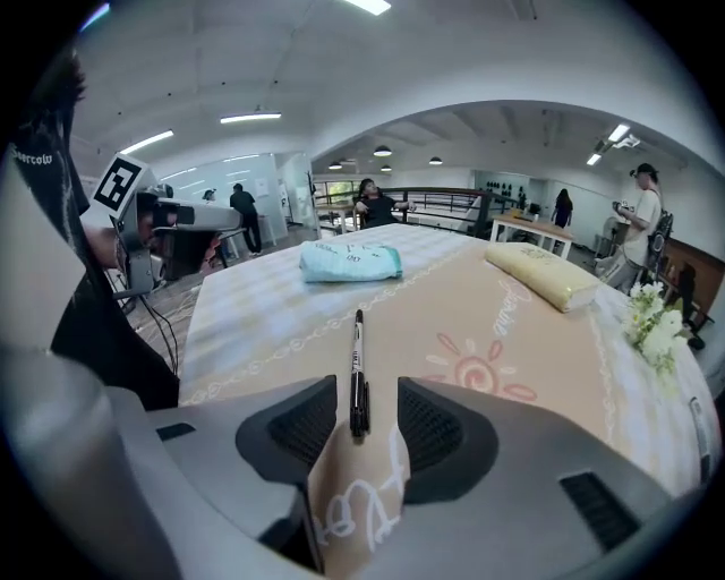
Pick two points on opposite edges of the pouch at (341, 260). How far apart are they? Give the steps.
Real size: about 18.0 cm
Edge pixels: (299, 262), (400, 259)
Size in the image = sqrt((400 - 299)^2 + (262 - 259)^2) = 101 px
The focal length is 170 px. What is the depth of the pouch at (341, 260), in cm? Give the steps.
Distance = focal length * real size / size in the image = 170 * 18.0 / 101 = 30.3 cm
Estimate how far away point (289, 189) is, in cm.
479.5
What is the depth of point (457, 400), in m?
0.063
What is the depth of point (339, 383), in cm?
13.9
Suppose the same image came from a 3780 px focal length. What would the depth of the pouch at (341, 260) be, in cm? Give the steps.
Distance = focal length * real size / size in the image = 3780 * 18.0 / 101 = 673.7 cm
